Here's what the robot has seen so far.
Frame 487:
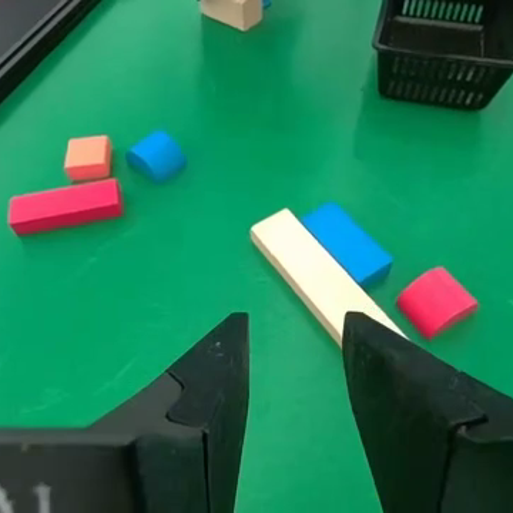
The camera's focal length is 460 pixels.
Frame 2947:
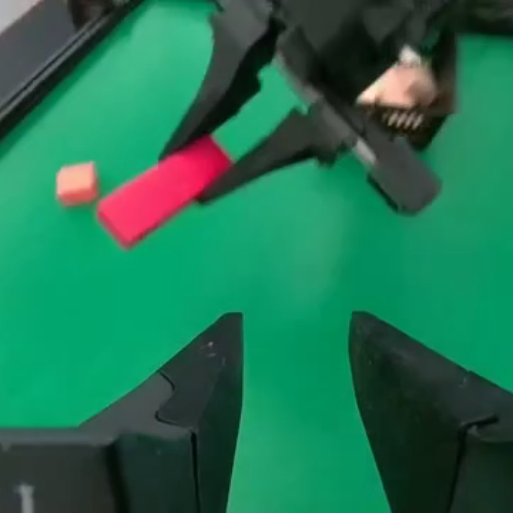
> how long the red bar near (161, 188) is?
73 millimeters.
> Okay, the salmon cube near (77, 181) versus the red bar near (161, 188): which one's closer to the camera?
The red bar.
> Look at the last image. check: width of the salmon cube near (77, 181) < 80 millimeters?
Yes.
